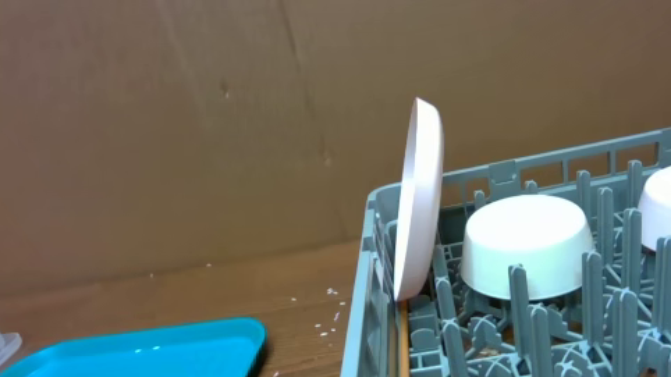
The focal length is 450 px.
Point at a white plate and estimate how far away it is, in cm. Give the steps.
Location: (423, 157)
Edge pixels: (408, 298), (430, 104)
Size in pixels = √((430 - 408)² + (298 - 104)²) = 195 px
Real size ≈ 15.4 cm
Distance from the camera = focal length · real size / size in pixels = 450 · 15.4 / 195 = 35.5 cm
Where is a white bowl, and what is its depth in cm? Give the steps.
Location: (528, 231)
Edge pixels: (463, 244), (593, 249)
Size in pixels = √((593 - 463)² + (249 - 244)²) = 130 px
Real size ≈ 10.1 cm
Distance from the camera = focal length · real size / size in pixels = 450 · 10.1 / 130 = 35.0 cm
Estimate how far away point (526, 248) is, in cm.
34.0
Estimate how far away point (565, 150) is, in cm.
48.8
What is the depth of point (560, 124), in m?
0.565
